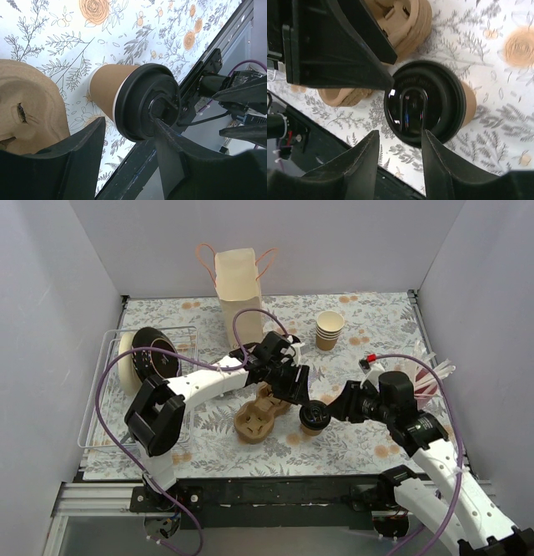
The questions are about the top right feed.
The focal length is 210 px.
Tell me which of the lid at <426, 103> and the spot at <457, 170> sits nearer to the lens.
the spot at <457, 170>
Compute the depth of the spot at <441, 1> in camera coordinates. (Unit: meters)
0.304 m
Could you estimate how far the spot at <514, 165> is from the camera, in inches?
9.6 in
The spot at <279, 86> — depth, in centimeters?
58.3 cm
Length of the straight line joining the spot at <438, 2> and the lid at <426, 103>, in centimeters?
18.9 cm
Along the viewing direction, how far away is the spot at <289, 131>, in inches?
20.7 in
